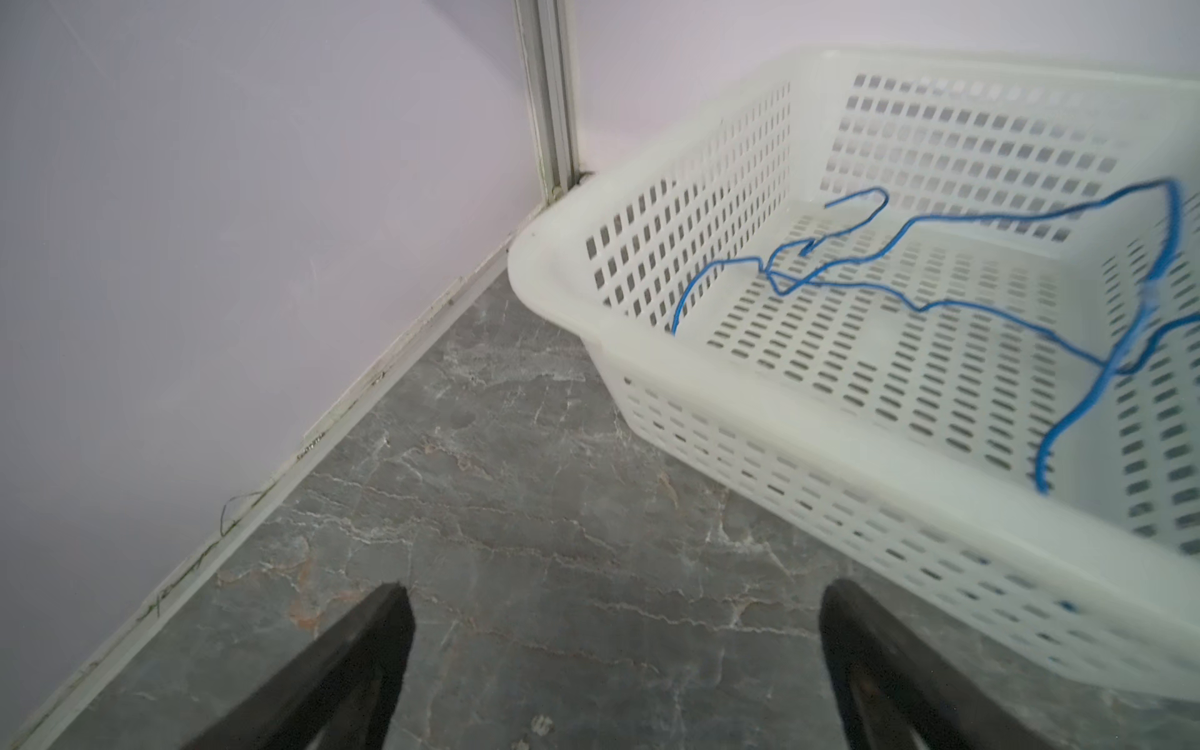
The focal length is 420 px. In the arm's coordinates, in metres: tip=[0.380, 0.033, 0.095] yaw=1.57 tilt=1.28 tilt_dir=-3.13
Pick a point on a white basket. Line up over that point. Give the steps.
White basket: pixel (827, 412)
Where the gripper would land: (614, 701)
Gap right in the picture: about 0.054 m
Gap up in the picture: about 0.032 m
Picture right, in the arm's axes = (cos(yaw), sin(yaw)) = (cos(1.57), sin(1.57)) = (0.001, 1.000)
Picture up, in the arm's axes = (-sin(yaw), cos(yaw)) = (-1.000, 0.001)
Move = gap right * picture right + gap up * picture up = 0.054 * (0.001, 1.000) + 0.032 * (-1.000, 0.001) = (-0.032, 0.054) m
New position = tip + move = (0.380, 0.033) + (-0.032, 0.054) = (0.348, 0.087) m
Length of the move = sqrt((-0.032)^2 + 0.054^2) = 0.063 m
Lined up before moving (within 0.02 m)? 0.063 >= 0.02, so no
